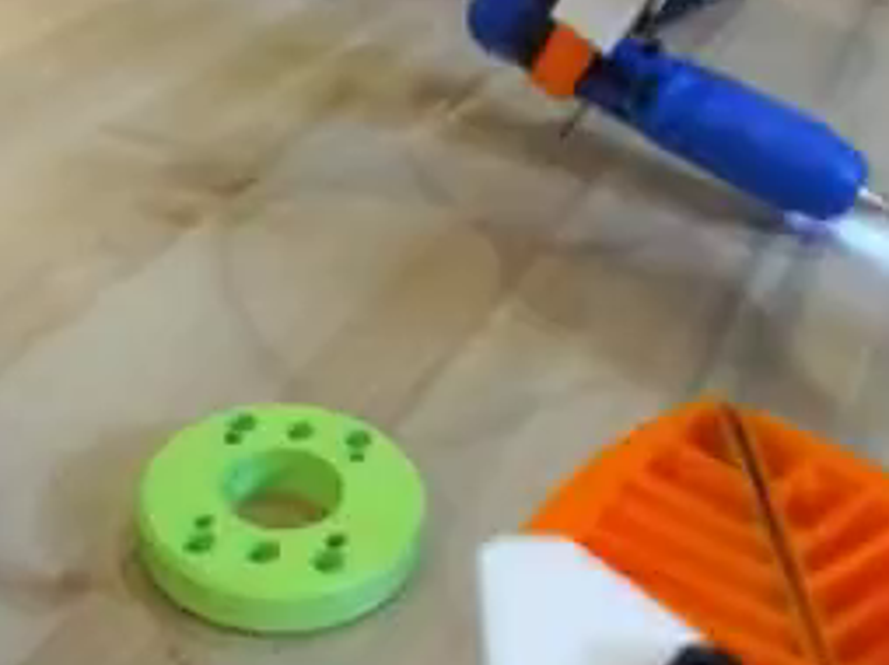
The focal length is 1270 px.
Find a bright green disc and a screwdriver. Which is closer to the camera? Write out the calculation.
Bright green disc: pixel (281, 495), depth ≈ 41.1 cm
Screwdriver: pixel (701, 113), depth ≈ 58.8 cm
Compare the depths: 41.1 < 58.8
Closer to the camera: bright green disc
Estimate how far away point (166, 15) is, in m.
0.739
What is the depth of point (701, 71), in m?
0.594
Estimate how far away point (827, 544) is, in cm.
13.5
